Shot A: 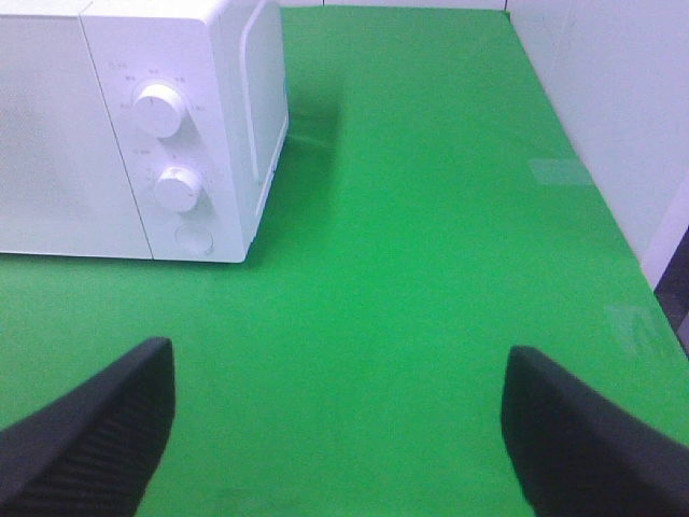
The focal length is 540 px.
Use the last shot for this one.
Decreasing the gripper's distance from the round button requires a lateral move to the left.
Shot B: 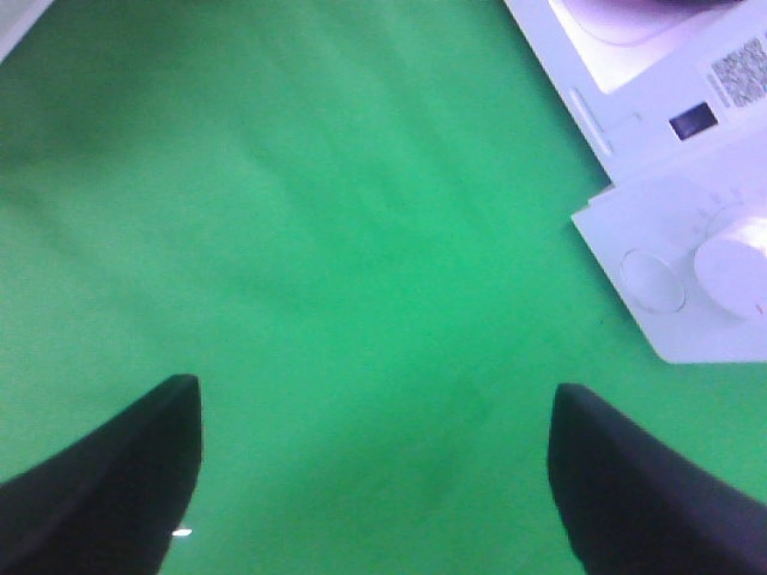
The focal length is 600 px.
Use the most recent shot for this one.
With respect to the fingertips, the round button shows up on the right side of the frame.
